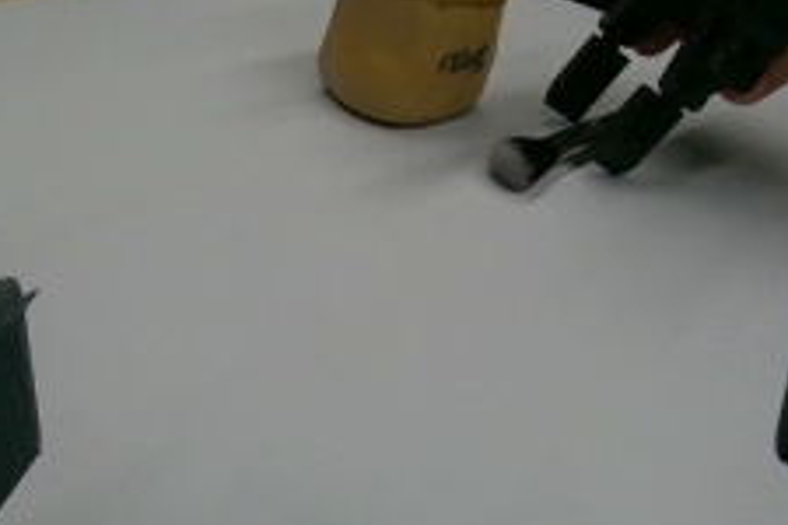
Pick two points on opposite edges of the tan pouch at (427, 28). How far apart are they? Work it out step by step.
Physical size ≈ 7.5 cm
Endpoints: (337, 3), (495, 47)
Size in pixels = √((495 − 337)² + (47 − 3)²) = 164 px
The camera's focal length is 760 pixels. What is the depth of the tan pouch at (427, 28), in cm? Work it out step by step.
Depth = focal length × physical size ÷ size in pixels = 760 × 7.5 ÷ 164 = 34.8 cm
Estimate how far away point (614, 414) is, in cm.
22.2
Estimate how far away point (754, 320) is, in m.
0.273
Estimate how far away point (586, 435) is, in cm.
21.4
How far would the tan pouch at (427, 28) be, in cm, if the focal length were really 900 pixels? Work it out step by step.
Depth = focal length × physical size ÷ size in pixels = 900 × 7.5 ÷ 164 = 41.2 cm
